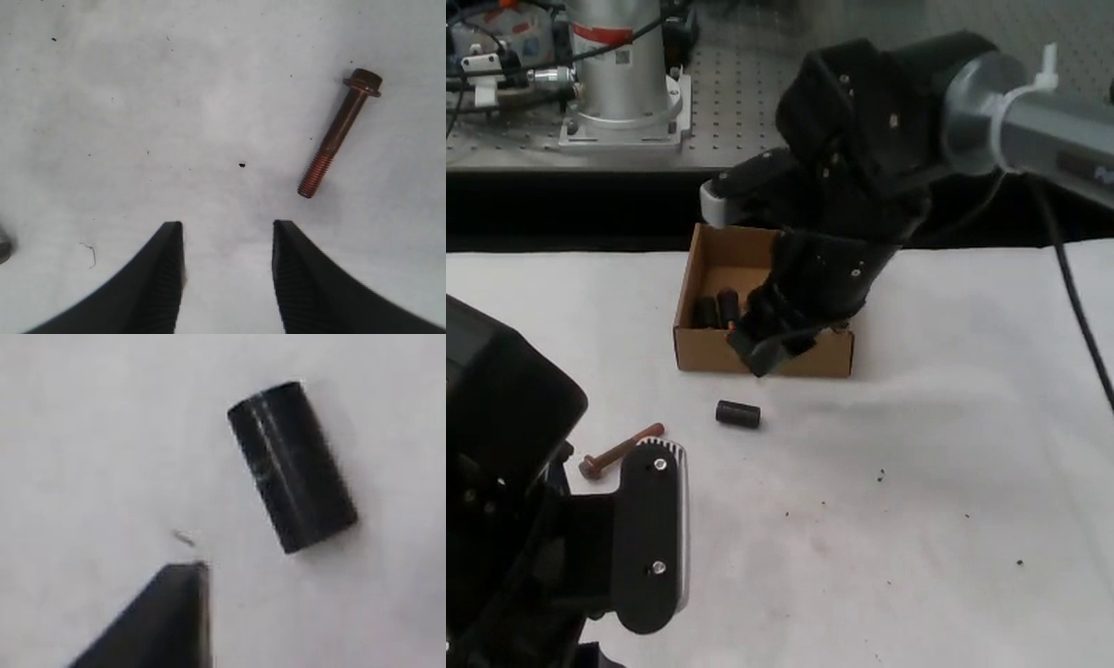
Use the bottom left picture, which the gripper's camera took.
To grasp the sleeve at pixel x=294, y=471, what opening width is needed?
1.8 cm
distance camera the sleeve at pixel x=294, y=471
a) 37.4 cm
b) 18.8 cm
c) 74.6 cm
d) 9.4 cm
b)
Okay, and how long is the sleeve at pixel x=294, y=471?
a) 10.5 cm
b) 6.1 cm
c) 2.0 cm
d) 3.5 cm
d)
